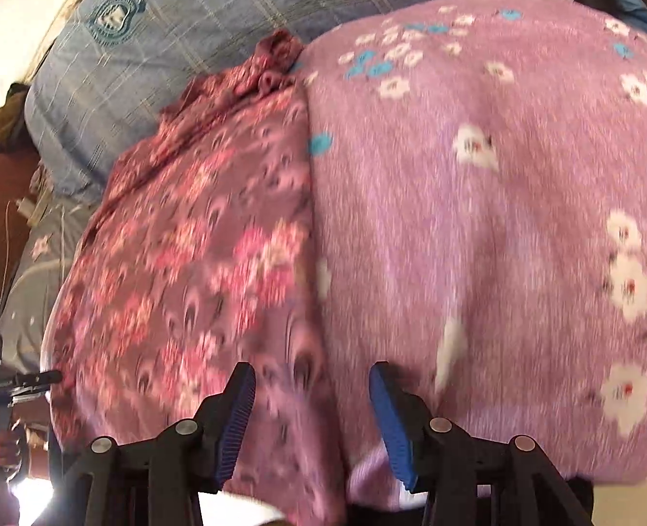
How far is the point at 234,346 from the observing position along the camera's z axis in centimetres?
13.2

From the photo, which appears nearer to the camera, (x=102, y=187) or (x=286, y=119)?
(x=286, y=119)

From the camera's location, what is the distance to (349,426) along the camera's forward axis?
0.099 m

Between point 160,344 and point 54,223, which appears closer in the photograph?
point 160,344

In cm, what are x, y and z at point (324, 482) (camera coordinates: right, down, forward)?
(0.1, 8.1, 8.9)

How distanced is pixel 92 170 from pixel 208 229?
66.8 centimetres

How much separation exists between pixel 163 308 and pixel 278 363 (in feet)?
0.356

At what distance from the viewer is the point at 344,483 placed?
0.090 meters

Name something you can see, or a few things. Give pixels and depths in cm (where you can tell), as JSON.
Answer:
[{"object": "cover", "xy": [498, 231]}, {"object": "blue checked pillow", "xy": [187, 41]}, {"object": "garment", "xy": [206, 270], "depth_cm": 16.5}]

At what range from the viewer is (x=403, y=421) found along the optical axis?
0.239 ft

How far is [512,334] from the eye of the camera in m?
0.080

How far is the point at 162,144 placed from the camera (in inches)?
11.46

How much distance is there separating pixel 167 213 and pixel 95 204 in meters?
0.617

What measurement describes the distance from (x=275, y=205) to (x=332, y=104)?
0.085m

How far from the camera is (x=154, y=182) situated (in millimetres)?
276

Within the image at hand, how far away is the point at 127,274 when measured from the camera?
0.226m

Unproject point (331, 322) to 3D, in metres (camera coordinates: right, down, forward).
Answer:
(0.003, 0.024, 0.117)

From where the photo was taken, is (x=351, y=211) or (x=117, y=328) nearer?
(x=351, y=211)
